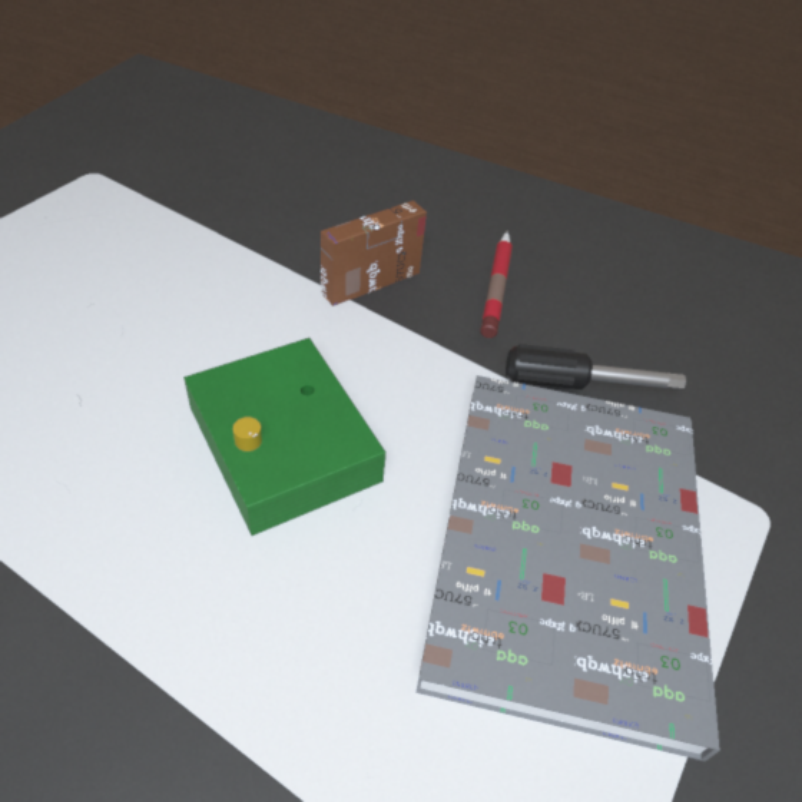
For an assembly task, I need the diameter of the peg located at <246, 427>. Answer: 0.5 inches
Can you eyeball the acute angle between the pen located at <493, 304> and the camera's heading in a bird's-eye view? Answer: 7 deg
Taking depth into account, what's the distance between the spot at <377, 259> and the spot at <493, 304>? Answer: 3.0 inches
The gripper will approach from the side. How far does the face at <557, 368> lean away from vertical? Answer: 38 deg
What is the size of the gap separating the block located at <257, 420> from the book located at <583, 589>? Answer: 1.4 inches
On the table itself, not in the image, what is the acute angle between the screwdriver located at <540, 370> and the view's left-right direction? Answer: 5 deg
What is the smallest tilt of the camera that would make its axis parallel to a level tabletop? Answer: 48 deg
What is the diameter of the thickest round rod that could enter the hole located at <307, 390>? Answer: 0.3 inches
